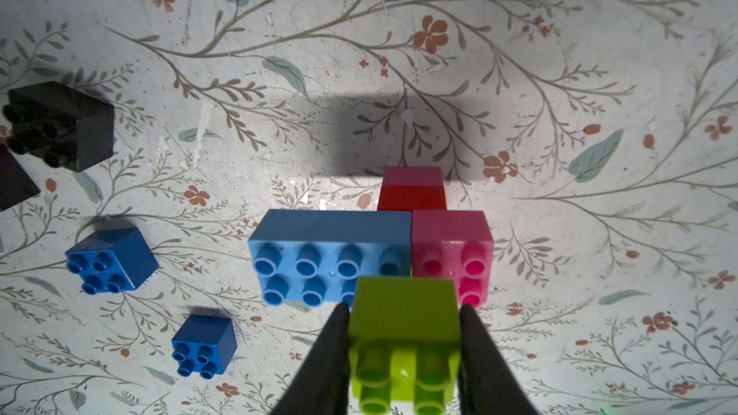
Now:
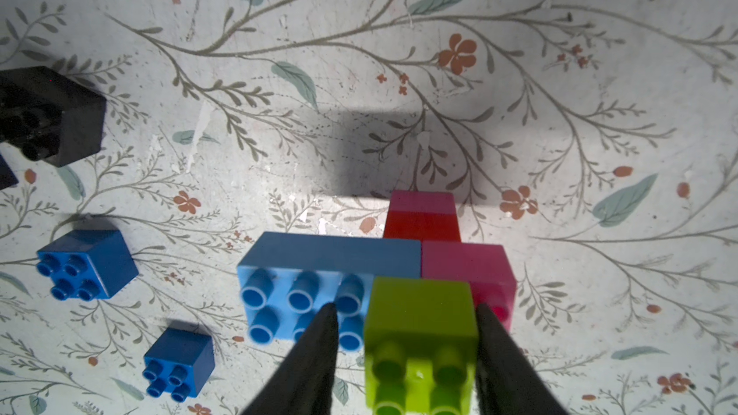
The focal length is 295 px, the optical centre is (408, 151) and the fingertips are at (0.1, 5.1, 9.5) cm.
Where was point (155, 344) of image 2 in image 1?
[180, 330]
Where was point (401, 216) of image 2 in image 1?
[393, 190]
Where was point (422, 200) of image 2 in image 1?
[411, 174]
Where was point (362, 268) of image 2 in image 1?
[360, 239]
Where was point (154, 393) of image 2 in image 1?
[184, 373]
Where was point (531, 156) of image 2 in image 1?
[506, 123]
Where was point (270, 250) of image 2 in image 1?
[275, 226]
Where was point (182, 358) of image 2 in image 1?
[206, 340]
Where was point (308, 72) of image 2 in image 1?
[296, 64]
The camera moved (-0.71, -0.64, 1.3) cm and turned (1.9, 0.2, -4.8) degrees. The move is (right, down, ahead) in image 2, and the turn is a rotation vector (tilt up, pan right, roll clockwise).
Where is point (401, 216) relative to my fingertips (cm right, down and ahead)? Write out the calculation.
Same point in image 1: (393, 190)
Lens distortion: small, but non-square pixels can throw off triangulation
Depth by eye: about 13.4 cm
Right of the camera: about -0.3 cm
Down from the camera: about 2.8 cm
Offset = (right, down, depth) - fingertips = (-0.3, 2.8, 13.4) - (0.1, 5.1, 9.5) = (-0.4, -2.3, 3.9) cm
Would closing now pinch that exact spot? no
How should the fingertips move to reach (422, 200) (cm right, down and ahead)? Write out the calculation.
Same point in image 1: (411, 174)
Lens distortion: small, but non-square pixels can throw off triangulation
Depth by eye: about 14.5 cm
Right of the camera: about 0.7 cm
Down from the camera: about 2.2 cm
Offset = (right, down, depth) - fingertips = (0.7, 2.2, 14.5) - (0.1, 5.1, 9.5) = (0.6, -2.9, 5.0) cm
Would closing now pinch that exact spot? no
